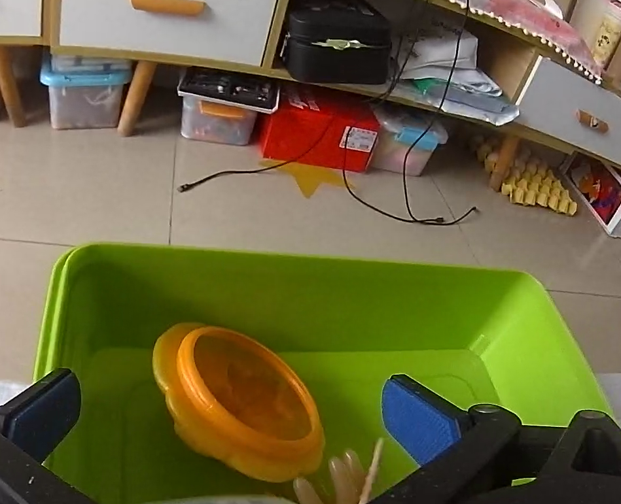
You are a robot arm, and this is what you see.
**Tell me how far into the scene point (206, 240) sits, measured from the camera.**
About 76.9cm.

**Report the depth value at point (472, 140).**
About 129.2cm.

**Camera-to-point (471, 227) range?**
About 102.8cm.

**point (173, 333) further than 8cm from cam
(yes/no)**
Yes.

